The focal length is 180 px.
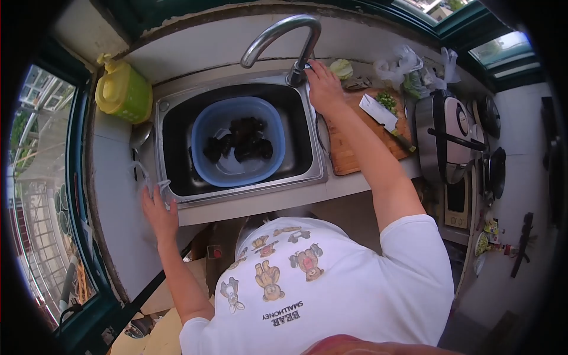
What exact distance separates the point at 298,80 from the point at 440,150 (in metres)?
0.54

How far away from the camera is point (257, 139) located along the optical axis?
0.69 m

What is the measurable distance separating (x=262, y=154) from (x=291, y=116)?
193mm

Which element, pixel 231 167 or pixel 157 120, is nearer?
pixel 157 120

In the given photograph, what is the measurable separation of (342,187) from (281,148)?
0.775ft

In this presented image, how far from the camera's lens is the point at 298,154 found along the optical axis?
0.69m

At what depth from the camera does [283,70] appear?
52.2 centimetres

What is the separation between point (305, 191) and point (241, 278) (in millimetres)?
338

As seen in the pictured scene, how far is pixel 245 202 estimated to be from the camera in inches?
20.05

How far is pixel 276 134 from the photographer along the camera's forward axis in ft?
2.03

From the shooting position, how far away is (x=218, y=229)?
119.5 cm

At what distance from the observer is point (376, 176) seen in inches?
13.19

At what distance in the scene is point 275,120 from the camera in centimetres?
61.3

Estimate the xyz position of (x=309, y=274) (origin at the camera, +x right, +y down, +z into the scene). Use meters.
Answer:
(0.034, 0.132, 0.235)

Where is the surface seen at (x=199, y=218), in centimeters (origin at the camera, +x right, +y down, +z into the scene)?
(-25.4, 10.8, 48.4)

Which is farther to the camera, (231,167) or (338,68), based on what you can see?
(231,167)

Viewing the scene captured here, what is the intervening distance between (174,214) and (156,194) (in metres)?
0.07

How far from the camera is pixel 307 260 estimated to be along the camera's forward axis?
9.92 inches

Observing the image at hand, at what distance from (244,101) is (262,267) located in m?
0.57

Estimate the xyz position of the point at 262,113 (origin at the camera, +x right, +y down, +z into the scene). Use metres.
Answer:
(-0.089, -0.259, 0.651)
